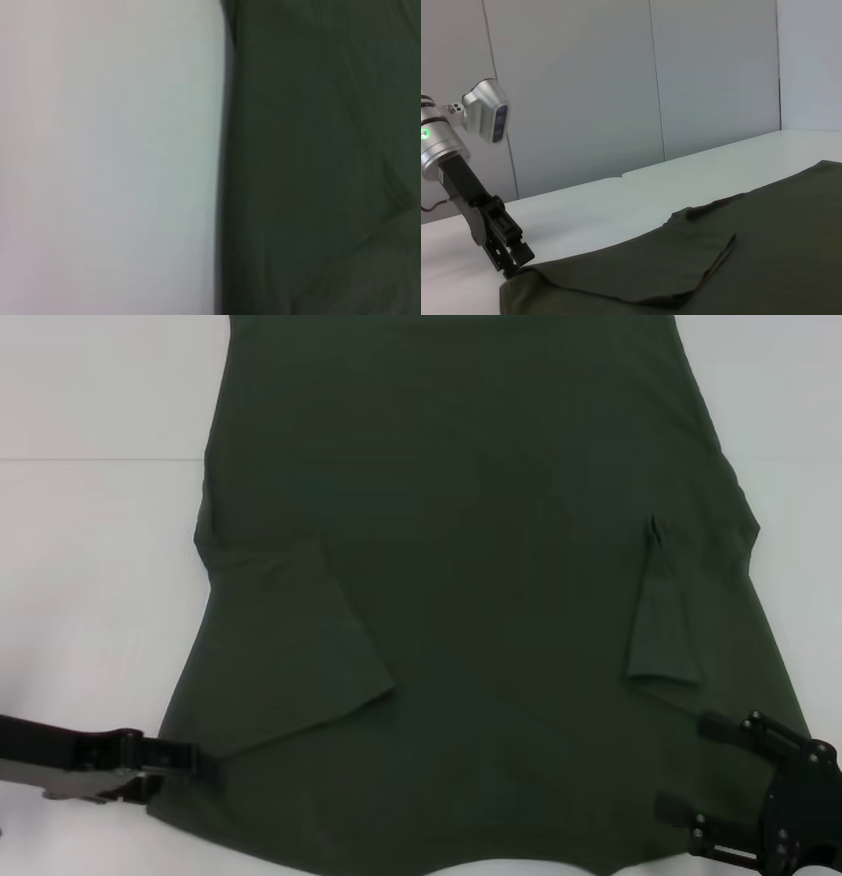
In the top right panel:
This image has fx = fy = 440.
Does the camera see the shirt at 750,263 from a shorter distance than the spot at 522,162?
yes

Guess how far the spot at 684,119 is from the lens. A rough figure will do.
1205 millimetres

Please tell me the depth of the spot at 588,247 as seen from the camera. A rough figure will do.
602 millimetres

Depth estimate for the spot at 584,187, please. A rough figure will do.
948 millimetres

distance from camera to the spot at 623,225? A rough figure will do.
671 millimetres

Measure the straight-line distance from the spot at 684,119 to the shirt at 750,263. A rough figure will do.
760 millimetres

Which of the spot at 826,225 and the spot at 428,309 is the camera farther from?
the spot at 826,225

Quick check: how far is the spot at 428,309 from the spot at 522,162? A rough figure will do.
544 millimetres

